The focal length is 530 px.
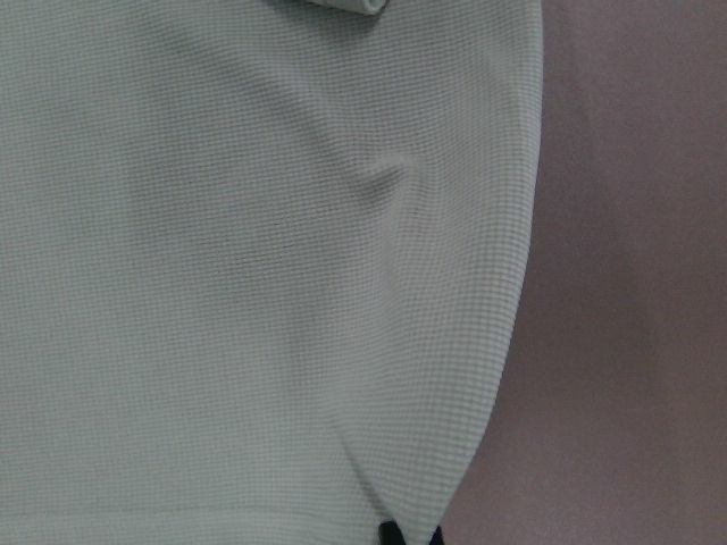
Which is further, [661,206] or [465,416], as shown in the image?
[661,206]

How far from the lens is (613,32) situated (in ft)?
0.643

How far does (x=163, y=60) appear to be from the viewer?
0.209 metres

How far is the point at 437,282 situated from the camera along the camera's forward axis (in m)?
0.179

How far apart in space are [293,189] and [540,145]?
95mm

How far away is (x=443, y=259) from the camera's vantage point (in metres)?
0.183

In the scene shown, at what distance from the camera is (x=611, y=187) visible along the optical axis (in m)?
0.197

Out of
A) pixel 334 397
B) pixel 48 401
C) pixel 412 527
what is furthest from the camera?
pixel 48 401

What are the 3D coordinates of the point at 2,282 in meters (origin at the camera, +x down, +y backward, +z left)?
(0.005, -0.217, 0.150)

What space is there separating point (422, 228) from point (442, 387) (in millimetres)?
63

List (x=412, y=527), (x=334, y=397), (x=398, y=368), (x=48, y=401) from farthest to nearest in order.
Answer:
(x=48, y=401)
(x=334, y=397)
(x=398, y=368)
(x=412, y=527)

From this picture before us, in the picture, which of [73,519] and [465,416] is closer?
[465,416]

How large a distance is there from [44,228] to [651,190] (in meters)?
0.239

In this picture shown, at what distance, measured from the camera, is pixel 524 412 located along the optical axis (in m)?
0.201

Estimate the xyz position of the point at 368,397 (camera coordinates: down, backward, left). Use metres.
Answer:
(0.043, -0.177, -0.001)

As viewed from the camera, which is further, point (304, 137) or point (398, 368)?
point (304, 137)

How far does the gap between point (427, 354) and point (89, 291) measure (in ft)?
0.465

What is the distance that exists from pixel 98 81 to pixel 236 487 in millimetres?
171

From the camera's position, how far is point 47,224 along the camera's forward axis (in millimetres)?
215

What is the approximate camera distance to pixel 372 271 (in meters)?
0.198

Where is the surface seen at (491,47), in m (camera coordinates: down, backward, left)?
(-0.083, -0.194, -0.047)

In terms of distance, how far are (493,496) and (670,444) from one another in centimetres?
6.9

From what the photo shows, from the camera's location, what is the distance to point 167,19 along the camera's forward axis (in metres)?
0.208
